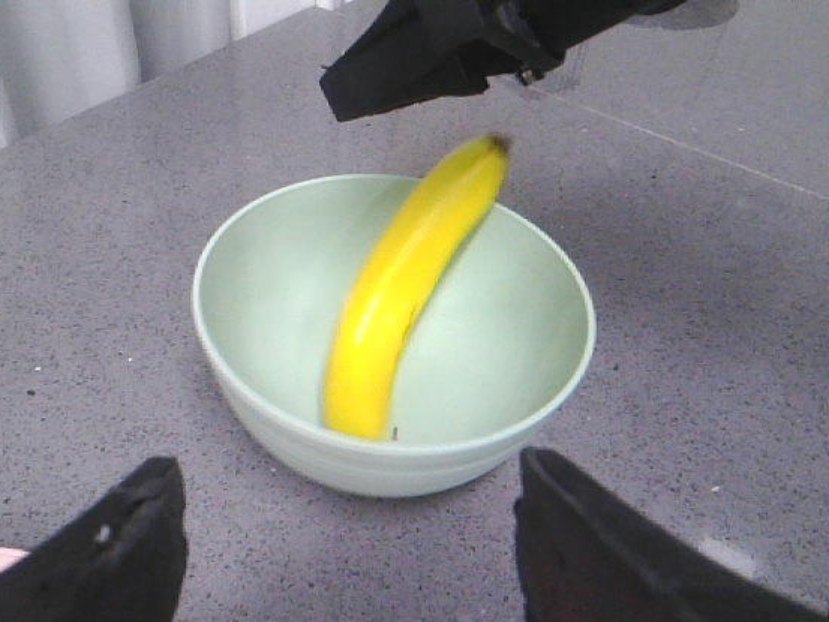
### From the tips of the fingers, how far is it to the yellow banana at (402,281)?
around 267 millimeters

